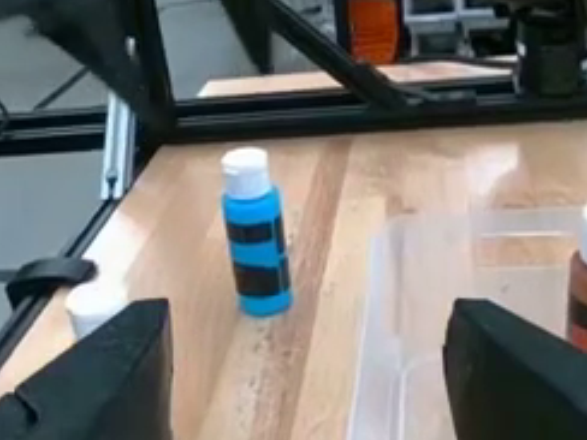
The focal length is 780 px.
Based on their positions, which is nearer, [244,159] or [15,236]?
[244,159]

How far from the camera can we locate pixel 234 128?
2.430 ft

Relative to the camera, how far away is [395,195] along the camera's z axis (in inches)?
24.01

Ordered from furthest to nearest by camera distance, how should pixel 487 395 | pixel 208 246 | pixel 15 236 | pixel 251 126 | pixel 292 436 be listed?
pixel 15 236
pixel 251 126
pixel 208 246
pixel 292 436
pixel 487 395

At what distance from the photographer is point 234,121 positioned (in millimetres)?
742

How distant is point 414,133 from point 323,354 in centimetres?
31.1

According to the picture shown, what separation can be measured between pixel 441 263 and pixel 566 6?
0.302 meters

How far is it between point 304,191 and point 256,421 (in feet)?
0.857

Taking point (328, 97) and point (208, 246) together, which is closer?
point (208, 246)

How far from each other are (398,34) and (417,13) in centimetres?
28.0

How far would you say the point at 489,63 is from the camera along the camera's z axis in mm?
775

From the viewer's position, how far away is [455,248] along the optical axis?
46.0 centimetres

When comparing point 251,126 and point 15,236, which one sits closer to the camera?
point 251,126

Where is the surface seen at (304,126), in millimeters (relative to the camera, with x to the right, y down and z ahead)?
(8, -87, 727)

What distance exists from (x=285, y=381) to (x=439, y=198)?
0.225 m

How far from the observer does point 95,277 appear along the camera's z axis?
554 millimetres

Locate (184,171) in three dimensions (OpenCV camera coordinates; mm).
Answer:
(-99, -44, 697)

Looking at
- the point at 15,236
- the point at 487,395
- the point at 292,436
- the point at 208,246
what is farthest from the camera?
the point at 15,236

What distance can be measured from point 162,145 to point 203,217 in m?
0.162

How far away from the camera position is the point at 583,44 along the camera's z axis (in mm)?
671

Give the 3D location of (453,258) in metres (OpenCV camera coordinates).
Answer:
(0.091, 0.022, 0.461)

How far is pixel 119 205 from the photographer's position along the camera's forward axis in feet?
2.145

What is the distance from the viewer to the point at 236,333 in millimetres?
477
